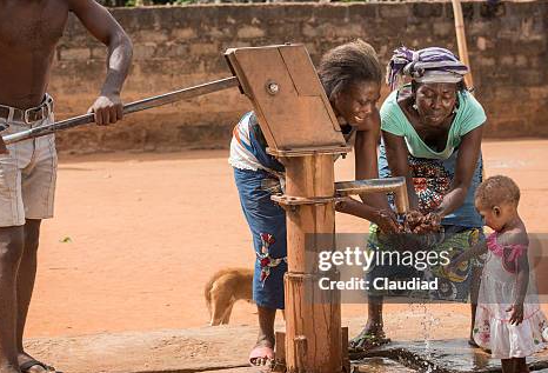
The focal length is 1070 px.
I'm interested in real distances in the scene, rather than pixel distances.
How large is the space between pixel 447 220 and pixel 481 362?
0.67 metres

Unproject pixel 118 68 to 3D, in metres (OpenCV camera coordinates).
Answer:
(-0.55, -0.42, 3.78)

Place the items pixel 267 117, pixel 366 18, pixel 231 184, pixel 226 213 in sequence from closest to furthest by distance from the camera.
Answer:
pixel 267 117 < pixel 226 213 < pixel 231 184 < pixel 366 18

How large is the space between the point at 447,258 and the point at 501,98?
36.0 ft

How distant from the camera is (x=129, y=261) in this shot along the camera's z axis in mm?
7604

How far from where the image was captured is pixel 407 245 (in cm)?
456

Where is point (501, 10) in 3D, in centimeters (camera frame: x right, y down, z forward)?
(314, -243, 1488)

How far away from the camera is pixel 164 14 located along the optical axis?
14212 millimetres

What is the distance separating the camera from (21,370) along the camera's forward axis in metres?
3.96

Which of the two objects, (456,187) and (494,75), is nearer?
(456,187)

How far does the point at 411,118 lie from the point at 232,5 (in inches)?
401

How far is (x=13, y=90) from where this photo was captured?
3801 millimetres

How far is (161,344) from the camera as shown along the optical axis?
177 inches

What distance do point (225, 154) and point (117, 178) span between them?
2272mm

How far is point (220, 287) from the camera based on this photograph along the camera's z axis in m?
5.96

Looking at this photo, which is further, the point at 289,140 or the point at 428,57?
the point at 428,57

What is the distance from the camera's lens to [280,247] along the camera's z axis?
411 centimetres

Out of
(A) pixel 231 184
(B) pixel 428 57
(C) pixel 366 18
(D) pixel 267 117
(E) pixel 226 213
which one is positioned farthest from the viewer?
(C) pixel 366 18

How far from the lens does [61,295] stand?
6.69 metres

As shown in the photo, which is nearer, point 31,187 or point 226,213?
point 31,187

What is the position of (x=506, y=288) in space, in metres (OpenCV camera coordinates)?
(0.85, 0.37, 3.93)

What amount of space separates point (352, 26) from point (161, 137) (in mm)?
2977

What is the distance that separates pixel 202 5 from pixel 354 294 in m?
9.69
